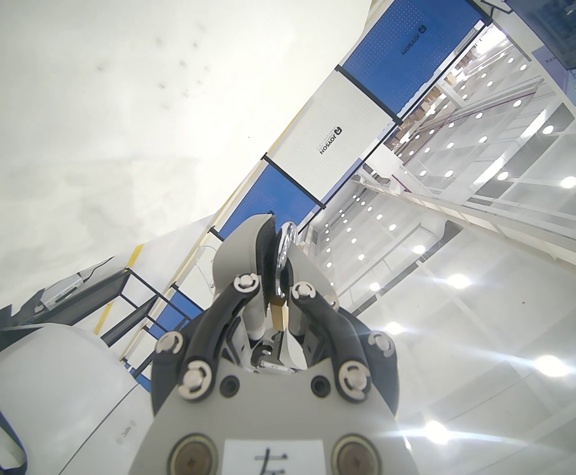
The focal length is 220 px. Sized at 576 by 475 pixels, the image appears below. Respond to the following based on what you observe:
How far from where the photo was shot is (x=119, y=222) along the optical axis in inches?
11.00

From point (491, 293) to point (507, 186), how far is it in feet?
10.960

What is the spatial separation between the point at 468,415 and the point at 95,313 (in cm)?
793.9

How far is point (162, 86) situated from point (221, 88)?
0.081 meters

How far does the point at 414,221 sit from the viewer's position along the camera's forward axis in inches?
357.35

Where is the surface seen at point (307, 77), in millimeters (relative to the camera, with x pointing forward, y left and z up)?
(402, -52, 307)

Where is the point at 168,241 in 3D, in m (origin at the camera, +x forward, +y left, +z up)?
(2.579, 1.354, -0.047)

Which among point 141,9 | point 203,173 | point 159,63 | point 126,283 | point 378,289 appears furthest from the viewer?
point 378,289

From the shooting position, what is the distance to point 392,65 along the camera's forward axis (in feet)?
7.577

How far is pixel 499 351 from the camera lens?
4.847 m

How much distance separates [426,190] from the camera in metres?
8.860

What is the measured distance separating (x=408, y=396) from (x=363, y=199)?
8.939m

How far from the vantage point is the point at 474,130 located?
822.7 cm

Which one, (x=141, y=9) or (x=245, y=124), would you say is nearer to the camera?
(x=141, y=9)

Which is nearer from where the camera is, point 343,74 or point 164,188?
point 164,188

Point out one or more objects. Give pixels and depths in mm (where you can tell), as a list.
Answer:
- white wall panel (331, 138): 2738 mm
- similar label (274, 459)

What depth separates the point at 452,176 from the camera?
8108mm

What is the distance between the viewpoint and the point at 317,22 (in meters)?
0.271
